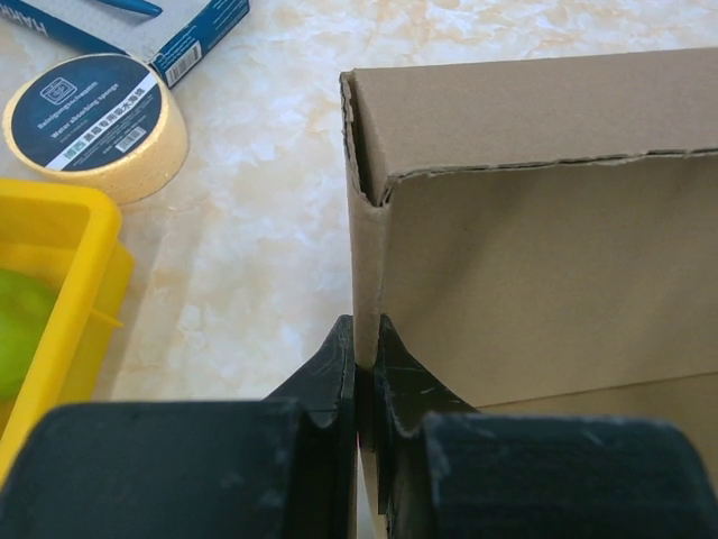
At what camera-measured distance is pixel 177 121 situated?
30.1 cm

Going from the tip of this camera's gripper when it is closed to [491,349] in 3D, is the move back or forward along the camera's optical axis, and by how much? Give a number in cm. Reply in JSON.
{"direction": "forward", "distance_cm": 4.3}

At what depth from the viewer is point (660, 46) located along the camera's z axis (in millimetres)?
367

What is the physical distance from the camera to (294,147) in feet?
1.05

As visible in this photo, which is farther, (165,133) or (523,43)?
(523,43)

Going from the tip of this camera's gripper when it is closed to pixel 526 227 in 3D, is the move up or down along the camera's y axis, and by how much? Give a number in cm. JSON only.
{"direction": "up", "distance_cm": 3.4}

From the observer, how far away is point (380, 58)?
0.35m

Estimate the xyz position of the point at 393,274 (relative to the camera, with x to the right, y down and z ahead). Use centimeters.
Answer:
(1.0, 0.2, 16.0)

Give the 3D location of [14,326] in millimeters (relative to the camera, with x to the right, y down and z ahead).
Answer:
(-170, 27, 211)

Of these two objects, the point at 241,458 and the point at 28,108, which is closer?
the point at 241,458

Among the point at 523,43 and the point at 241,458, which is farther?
the point at 523,43

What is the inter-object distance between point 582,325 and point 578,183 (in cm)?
7.4

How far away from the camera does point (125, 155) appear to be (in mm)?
269

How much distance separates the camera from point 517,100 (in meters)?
0.11

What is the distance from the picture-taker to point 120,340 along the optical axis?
0.873 feet

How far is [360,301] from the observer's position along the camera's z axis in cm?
9.6

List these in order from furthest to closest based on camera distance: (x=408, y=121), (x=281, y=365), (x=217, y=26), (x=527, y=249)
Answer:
(x=217, y=26) → (x=281, y=365) → (x=527, y=249) → (x=408, y=121)

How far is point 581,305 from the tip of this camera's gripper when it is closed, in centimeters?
9.4

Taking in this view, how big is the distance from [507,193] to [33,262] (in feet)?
0.96

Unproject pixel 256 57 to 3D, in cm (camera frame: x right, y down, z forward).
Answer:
(-8.8, -17.2, 35.3)

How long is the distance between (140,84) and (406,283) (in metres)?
0.24

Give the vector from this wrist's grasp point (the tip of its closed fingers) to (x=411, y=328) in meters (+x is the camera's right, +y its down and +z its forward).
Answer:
(0.018, 0.005, 0.030)

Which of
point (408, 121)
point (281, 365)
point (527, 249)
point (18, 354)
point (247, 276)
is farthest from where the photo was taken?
point (247, 276)

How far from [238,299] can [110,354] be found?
8.2cm

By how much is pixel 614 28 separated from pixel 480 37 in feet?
0.39

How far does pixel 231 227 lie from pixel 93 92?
0.415 feet

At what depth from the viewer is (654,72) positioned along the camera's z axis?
12.0 cm
